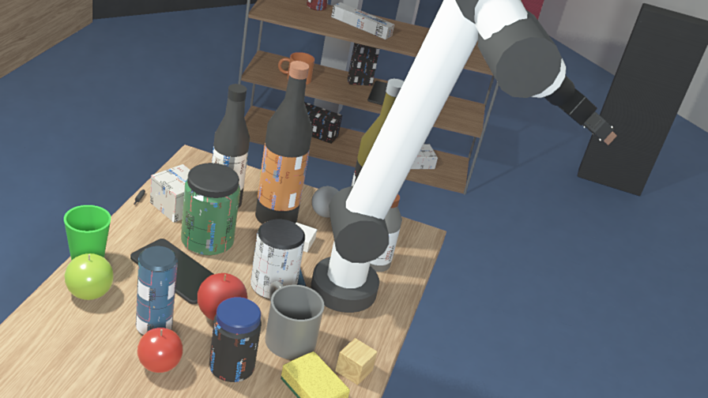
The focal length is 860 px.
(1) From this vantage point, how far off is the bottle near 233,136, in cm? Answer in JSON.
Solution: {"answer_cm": 144}
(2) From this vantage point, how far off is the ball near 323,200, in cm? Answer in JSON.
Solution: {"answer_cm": 152}
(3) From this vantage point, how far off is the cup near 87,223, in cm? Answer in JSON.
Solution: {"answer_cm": 134}
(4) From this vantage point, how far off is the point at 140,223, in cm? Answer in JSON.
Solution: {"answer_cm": 145}
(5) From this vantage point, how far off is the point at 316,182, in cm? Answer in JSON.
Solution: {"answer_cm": 288}
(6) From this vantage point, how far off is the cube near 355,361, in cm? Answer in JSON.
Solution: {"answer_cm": 122}
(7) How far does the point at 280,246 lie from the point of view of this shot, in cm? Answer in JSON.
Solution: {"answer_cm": 129}
